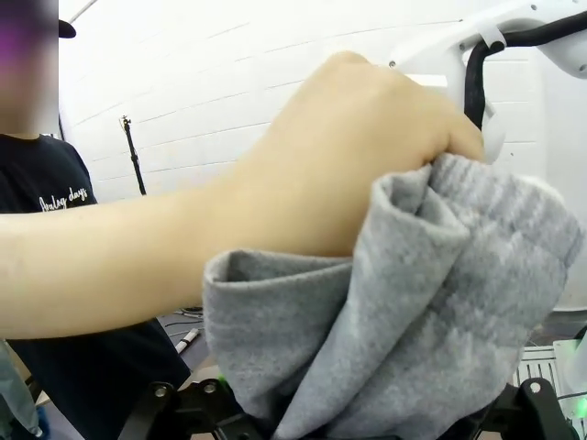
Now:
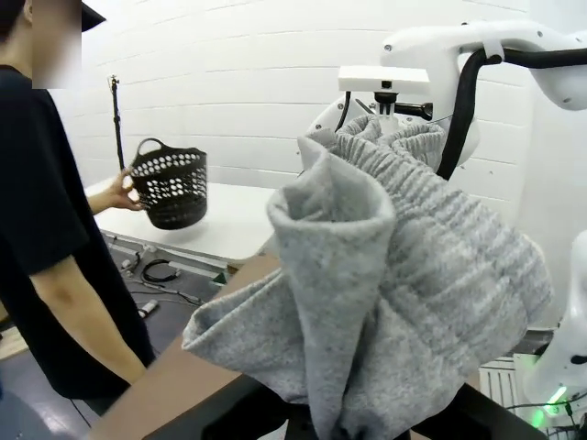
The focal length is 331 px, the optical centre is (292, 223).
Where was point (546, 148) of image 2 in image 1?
[562, 120]
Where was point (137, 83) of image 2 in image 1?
[149, 120]
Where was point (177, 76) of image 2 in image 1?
[186, 108]
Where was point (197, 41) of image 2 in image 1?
[200, 71]
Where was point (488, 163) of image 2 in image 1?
[507, 145]
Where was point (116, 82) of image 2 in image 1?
[127, 122]
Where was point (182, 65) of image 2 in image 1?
[190, 96]
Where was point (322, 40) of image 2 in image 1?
[320, 50]
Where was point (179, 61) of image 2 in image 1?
[186, 93]
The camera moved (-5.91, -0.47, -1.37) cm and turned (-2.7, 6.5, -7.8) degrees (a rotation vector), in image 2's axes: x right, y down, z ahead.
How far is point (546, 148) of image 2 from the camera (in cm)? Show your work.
Same point in image 1: (562, 120)
Lens distortion: too large to triangulate
Estimated depth ~ 131.3 cm
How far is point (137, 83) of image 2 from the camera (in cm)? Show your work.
Same point in image 1: (149, 120)
Lens distortion: too large to triangulate
Estimated depth ~ 196.7 cm
